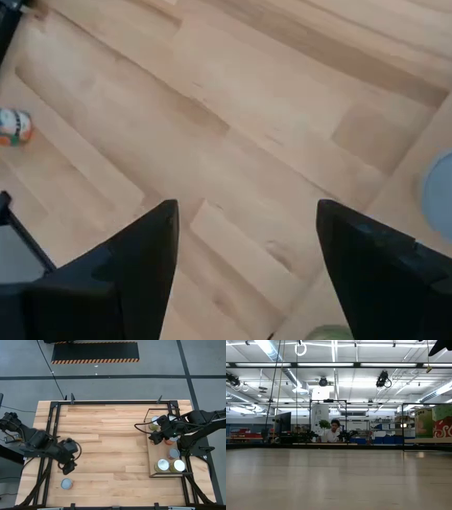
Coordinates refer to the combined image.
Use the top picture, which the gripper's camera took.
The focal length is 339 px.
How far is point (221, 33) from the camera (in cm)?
42.0
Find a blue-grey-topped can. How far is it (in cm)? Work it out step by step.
Position in the image: (3, 127)
Endpoints: (2, 144), (5, 109)
Span in pixels = sqrt((5 - 2)^2 + (144 - 109)^2) = 35 px
Actual span: about 5.8 cm
Depth = focal length * actual span / span in pixels = 339 * 5.8 / 35 = 56.2 cm
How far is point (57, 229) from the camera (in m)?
0.529
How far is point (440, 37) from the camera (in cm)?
31.7
